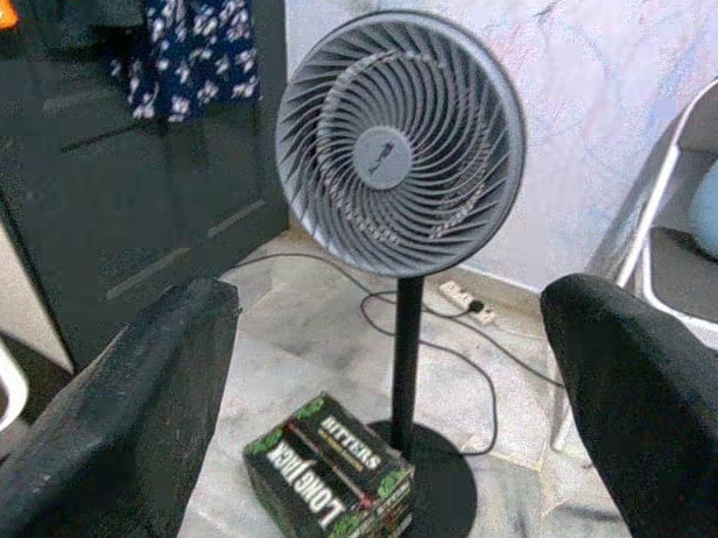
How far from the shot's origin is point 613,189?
1.051 m

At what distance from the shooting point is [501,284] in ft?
4.137

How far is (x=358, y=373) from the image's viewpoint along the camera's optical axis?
108.5cm

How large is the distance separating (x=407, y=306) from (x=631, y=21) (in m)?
0.742

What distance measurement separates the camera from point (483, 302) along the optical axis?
1.299 meters

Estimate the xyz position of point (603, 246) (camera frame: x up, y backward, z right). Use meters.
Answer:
(0.054, -1.121, 0.584)

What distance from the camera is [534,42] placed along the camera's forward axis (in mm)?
996

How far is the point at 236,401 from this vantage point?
100.9 cm

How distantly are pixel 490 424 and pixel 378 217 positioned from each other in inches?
26.27

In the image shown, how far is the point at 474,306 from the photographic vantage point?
4.119 feet

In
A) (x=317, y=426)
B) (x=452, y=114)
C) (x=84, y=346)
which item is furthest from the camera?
(x=84, y=346)

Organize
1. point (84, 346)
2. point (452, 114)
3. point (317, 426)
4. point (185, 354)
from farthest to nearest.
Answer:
point (84, 346)
point (317, 426)
point (452, 114)
point (185, 354)

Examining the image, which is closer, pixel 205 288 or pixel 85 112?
pixel 205 288

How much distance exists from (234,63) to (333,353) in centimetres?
70.3

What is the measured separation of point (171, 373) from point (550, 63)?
1.126 metres

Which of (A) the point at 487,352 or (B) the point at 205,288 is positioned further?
(A) the point at 487,352

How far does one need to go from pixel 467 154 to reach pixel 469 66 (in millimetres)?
77

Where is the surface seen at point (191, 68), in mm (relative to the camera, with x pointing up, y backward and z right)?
(391, -906, -325)

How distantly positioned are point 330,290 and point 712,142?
90.8 cm

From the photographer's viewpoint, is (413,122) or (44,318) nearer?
(413,122)

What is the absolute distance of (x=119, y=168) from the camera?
0.967m

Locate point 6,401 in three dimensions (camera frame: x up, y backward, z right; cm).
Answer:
(-10.6, -37.7, -28.2)

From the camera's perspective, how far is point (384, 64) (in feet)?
1.464
